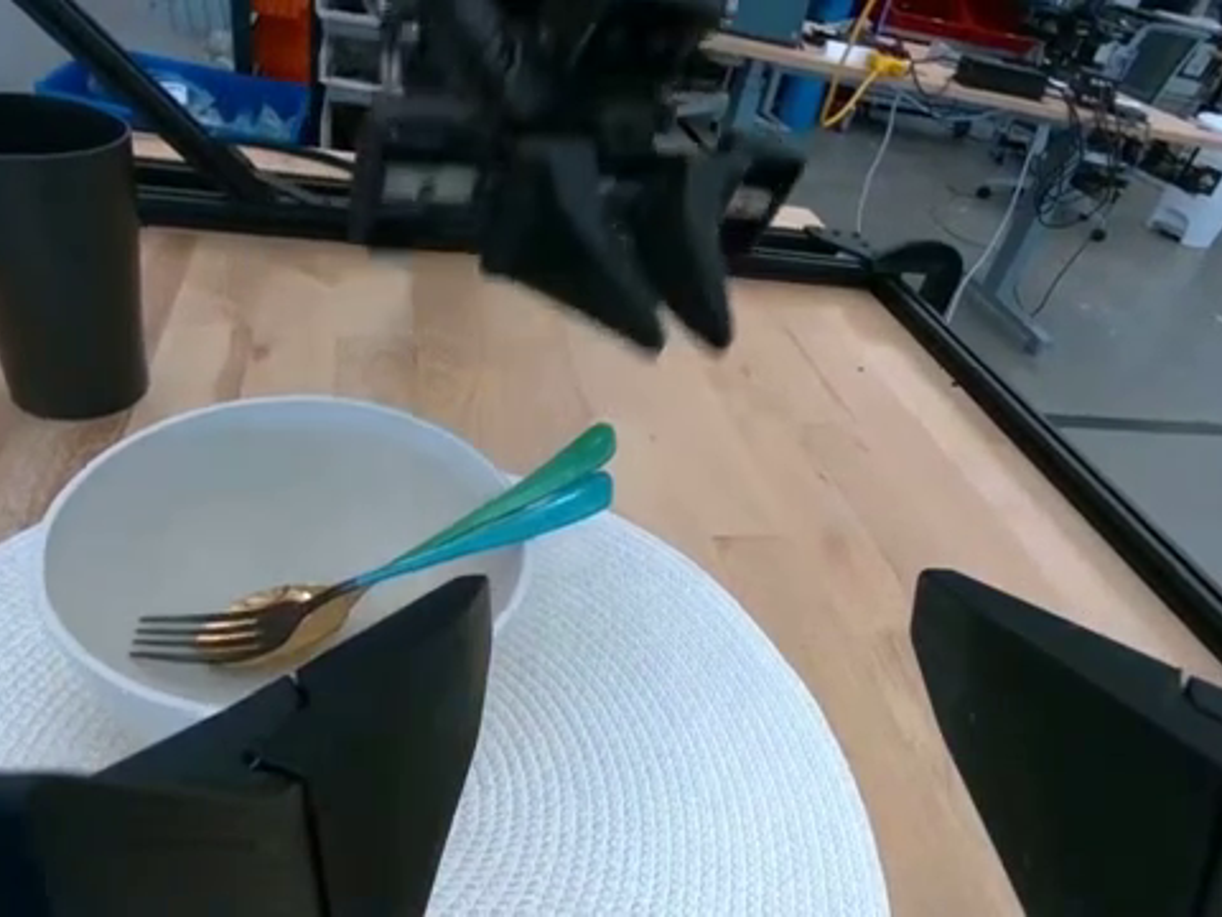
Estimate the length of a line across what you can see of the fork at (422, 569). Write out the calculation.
Real size ≈ 16.0 cm
Opposite edges: (145, 659), (589, 516)
Apparent size = √((589 - 145)² + (659 - 516)²) = 466 px
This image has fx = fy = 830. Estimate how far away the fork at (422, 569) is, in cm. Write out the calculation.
Depth = focal length · real size / apparent size = 830 · 16.0 / 466 = 28.5 cm
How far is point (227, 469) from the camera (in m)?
0.309
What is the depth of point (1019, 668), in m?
0.082
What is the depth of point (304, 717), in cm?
6.7
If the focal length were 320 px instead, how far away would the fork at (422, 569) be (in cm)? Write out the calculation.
Depth = focal length · real size / apparent size = 320 · 16.0 / 466 = 11.0 cm
